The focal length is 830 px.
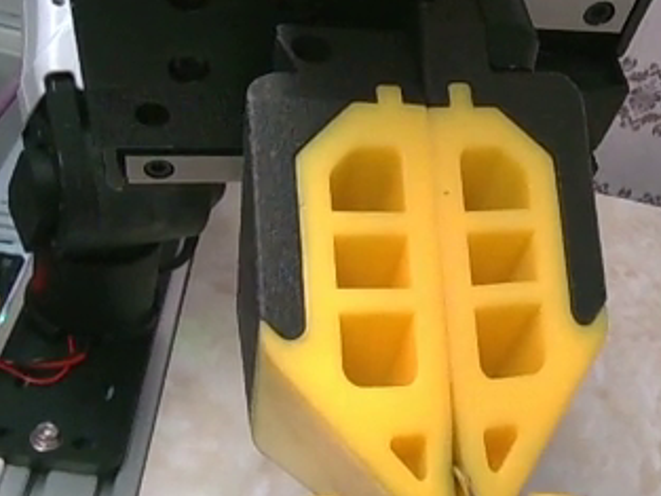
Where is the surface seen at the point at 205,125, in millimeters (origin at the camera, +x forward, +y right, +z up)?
(153, -22, 22)

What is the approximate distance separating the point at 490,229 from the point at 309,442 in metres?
0.039

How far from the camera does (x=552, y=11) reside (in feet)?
0.482

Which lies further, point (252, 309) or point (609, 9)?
point (609, 9)

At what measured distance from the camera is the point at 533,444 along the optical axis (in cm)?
11.1

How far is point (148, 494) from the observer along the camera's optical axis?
40.7 centimetres

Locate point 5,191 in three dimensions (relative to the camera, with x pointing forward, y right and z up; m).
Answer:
(0.544, -0.200, 0.036)

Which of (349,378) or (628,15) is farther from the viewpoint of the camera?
(628,15)

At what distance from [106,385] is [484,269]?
13.99 inches

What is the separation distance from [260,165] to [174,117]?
42mm

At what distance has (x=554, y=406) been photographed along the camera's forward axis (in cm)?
11.2

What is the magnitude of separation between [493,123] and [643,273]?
56.9 centimetres

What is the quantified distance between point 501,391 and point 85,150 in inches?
11.62

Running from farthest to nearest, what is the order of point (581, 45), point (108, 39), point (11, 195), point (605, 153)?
point (605, 153) > point (11, 195) > point (581, 45) > point (108, 39)

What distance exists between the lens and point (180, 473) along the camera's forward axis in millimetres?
419

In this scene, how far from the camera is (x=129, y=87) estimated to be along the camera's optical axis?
0.466 feet

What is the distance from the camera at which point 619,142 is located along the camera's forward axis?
76.6cm

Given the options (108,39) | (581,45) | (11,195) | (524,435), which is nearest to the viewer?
(524,435)

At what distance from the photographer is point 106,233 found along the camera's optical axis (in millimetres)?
384

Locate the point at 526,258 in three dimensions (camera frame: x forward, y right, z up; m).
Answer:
(0.119, 0.029, -0.002)

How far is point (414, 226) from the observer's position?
115 millimetres
